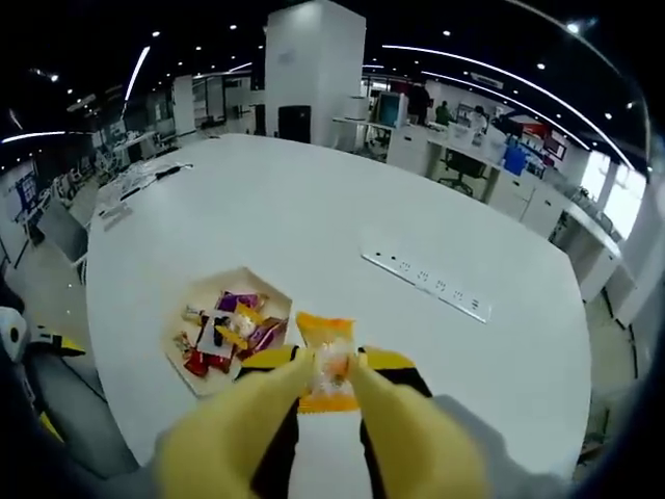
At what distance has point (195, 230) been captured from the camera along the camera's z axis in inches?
18.83

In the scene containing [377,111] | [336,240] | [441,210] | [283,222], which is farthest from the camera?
[377,111]

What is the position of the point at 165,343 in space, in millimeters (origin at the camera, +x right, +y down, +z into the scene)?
(-258, 140, 251)

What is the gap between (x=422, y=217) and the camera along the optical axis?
0.578m

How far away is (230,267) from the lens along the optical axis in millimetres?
397

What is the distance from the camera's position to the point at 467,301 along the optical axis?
360mm

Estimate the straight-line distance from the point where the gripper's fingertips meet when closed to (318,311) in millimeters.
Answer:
216

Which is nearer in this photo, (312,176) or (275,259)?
(275,259)

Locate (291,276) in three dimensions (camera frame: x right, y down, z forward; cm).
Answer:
(-6.9, 3.8, 39.3)

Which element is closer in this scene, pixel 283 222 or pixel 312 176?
pixel 283 222

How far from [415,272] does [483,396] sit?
0.275 metres

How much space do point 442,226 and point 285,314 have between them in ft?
1.583

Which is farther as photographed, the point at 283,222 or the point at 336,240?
the point at 283,222

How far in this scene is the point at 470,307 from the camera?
1.151 ft

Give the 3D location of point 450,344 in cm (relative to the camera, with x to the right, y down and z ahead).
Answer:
(19.7, 14.6, 29.5)

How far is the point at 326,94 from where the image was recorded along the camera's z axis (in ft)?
7.274

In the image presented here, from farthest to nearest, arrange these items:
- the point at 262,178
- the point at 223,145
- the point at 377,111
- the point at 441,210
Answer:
the point at 377,111, the point at 223,145, the point at 262,178, the point at 441,210

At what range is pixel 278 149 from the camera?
1.035 meters

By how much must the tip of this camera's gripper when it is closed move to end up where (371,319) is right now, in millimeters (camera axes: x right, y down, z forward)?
(55, 48, 205)

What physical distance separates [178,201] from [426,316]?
77.9 centimetres

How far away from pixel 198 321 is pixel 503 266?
68.6 centimetres

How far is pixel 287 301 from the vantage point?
12.42 inches

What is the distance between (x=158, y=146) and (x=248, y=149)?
496.6 cm

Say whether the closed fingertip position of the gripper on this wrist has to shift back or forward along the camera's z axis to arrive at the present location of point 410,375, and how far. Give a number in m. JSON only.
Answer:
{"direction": "back", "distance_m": 0.052}

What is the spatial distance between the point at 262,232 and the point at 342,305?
0.847ft

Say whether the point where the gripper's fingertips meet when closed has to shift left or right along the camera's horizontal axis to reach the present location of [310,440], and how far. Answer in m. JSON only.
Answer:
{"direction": "left", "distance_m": 0.035}

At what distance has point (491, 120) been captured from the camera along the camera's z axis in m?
3.716
